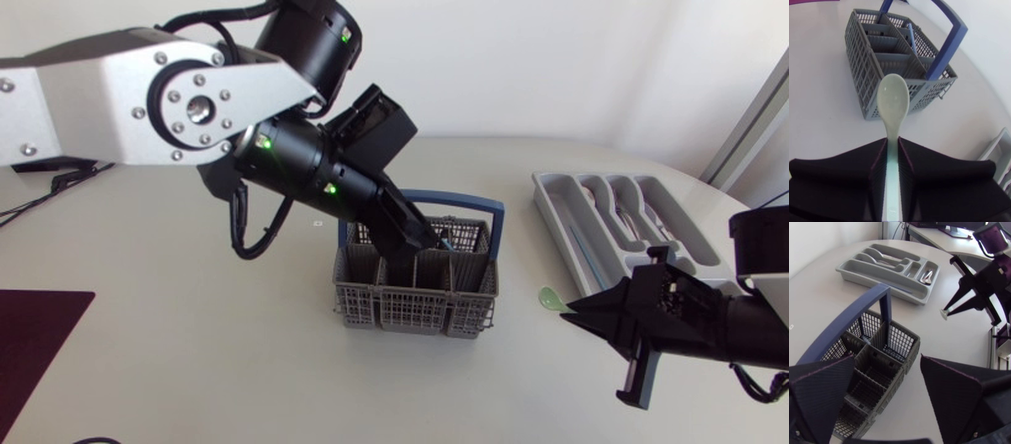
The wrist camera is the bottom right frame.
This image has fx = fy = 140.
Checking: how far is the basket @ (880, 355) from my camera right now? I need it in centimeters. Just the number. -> 25.0
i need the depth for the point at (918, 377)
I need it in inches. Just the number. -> 13.1
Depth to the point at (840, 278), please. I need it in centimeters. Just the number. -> 50.5
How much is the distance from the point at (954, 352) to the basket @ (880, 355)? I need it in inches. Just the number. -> 9.1
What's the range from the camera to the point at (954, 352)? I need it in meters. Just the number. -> 0.378
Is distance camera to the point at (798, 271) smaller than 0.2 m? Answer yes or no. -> no
